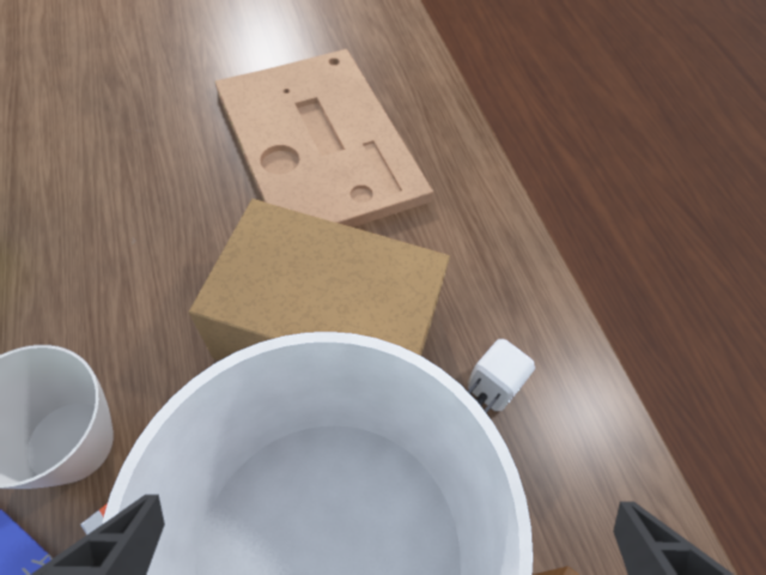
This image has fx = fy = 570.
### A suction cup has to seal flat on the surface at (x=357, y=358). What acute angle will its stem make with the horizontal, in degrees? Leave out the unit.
0

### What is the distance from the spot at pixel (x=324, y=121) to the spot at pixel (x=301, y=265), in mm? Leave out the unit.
169

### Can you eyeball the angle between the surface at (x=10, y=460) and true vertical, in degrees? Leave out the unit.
15

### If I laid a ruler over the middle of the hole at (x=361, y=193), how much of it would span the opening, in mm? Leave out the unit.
15

